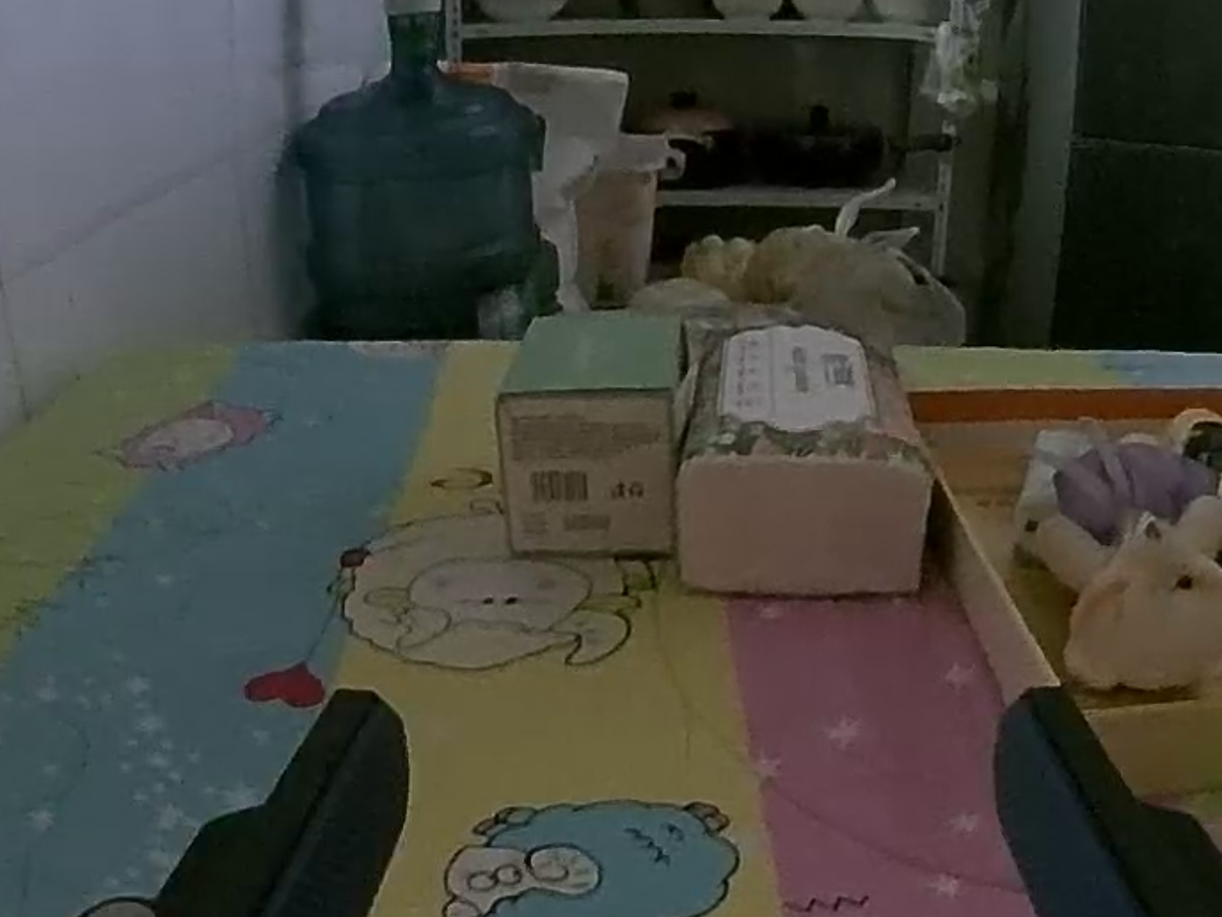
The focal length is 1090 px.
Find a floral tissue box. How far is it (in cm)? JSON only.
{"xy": [801, 466], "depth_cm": 35.3}
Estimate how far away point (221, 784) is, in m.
0.274
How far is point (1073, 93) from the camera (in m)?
1.891
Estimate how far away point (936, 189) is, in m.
2.135
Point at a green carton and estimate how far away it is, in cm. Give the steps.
Position in the image: (588, 441)
Edge pixels: (495, 429), (680, 435)
Size in the image = sqrt((680 - 495)^2 + (435 - 429)^2) = 185 px
Actual size ≈ 6.5 cm
Depth = focal length * actual size / size in the image = 1090 * 6.5 / 185 = 38.3 cm
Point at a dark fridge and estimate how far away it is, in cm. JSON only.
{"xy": [1180, 66], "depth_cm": 186.5}
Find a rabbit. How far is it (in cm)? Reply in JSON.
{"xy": [1157, 590], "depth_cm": 31.1}
